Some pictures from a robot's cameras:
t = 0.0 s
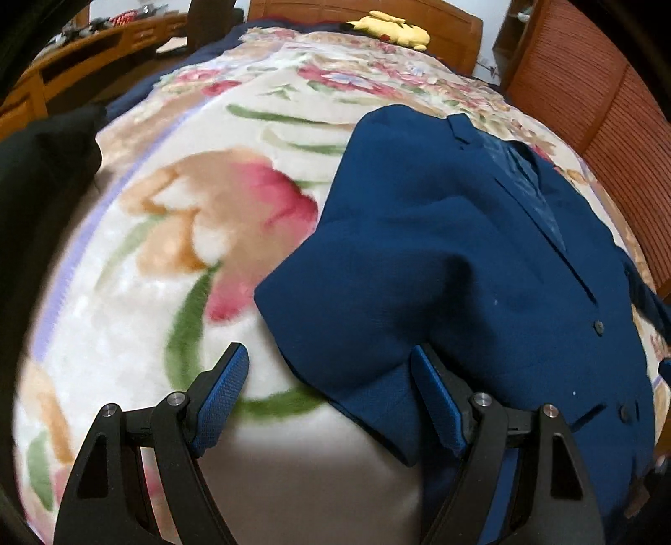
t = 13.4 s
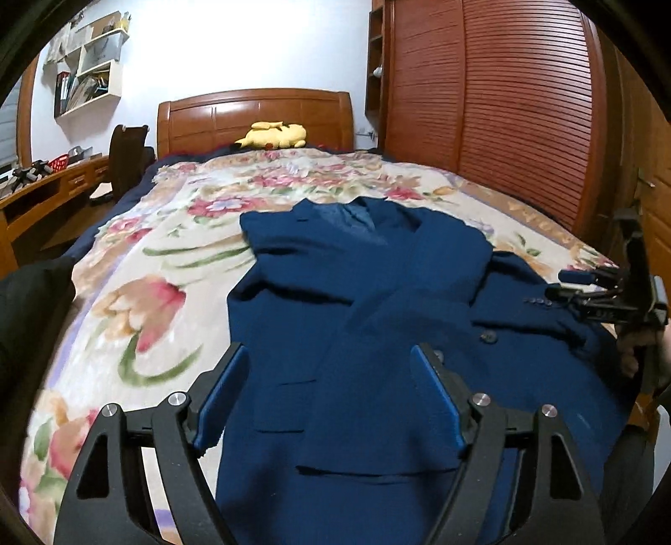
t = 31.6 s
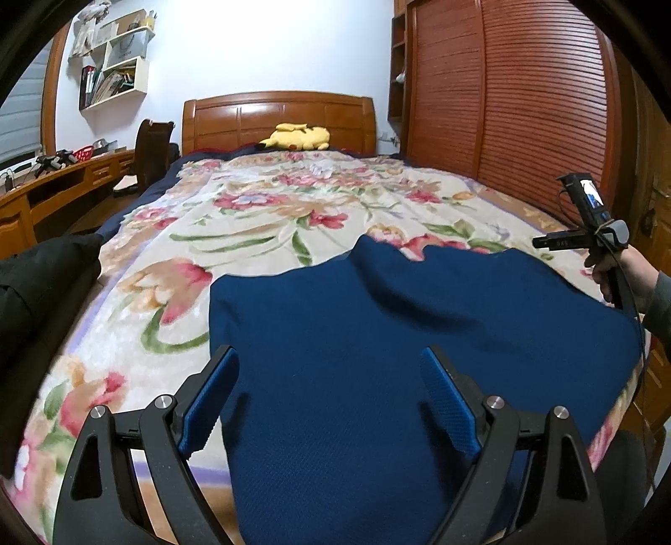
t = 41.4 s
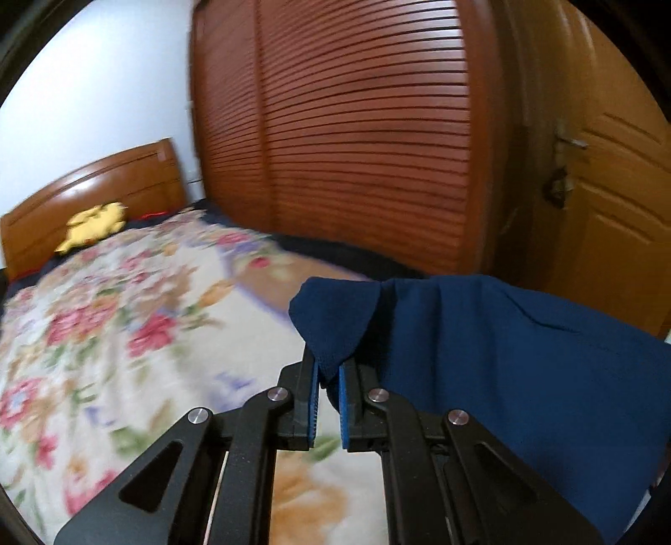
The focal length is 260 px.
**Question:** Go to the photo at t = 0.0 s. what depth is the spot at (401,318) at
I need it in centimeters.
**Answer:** I'd say 11.0 centimetres.

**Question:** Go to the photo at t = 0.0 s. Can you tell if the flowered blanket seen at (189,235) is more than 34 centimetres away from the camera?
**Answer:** No

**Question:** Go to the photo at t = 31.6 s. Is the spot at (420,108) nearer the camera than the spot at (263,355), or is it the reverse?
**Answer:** The spot at (263,355) is the nearer one.

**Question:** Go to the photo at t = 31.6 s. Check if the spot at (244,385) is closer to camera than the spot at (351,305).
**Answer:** Yes

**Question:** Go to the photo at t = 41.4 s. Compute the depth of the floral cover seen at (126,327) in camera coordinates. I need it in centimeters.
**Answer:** It's roughly 46.0 centimetres from the lens.

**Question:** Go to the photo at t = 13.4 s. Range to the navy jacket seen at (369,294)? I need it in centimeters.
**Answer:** 26.9 centimetres from the camera.

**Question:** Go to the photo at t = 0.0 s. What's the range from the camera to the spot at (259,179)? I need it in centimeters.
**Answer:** I'd estimate 17.1 centimetres.

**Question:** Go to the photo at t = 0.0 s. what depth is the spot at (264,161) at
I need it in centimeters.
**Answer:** 18.3 centimetres, roughly.

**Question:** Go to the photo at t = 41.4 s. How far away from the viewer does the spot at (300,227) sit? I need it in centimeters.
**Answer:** Looks like 81.9 centimetres.

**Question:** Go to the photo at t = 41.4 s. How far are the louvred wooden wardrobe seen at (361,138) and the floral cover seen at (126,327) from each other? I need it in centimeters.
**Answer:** I get 69.8 centimetres.

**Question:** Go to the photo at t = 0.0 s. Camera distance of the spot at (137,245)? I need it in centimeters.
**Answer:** Close to 12.7 centimetres.

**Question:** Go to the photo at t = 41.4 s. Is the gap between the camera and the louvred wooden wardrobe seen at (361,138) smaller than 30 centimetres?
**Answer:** No

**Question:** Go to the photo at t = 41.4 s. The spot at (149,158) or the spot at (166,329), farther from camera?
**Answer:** the spot at (149,158)

